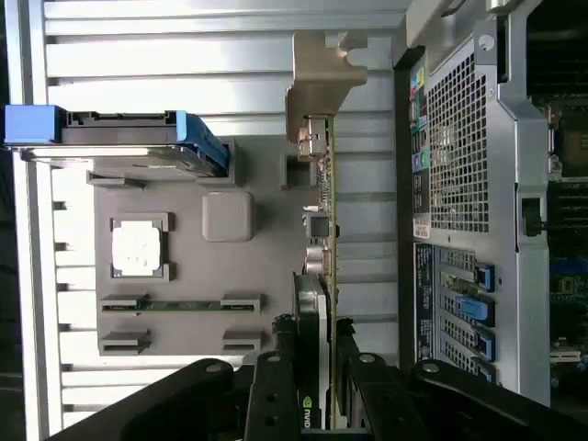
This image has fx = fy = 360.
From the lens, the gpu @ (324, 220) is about 15 centimetres away.
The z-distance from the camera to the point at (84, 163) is 23 centimetres.
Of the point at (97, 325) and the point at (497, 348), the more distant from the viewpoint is the point at (97, 325).
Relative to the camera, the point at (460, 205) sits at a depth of 24 centimetres.
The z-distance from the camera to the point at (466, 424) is 9 centimetres.
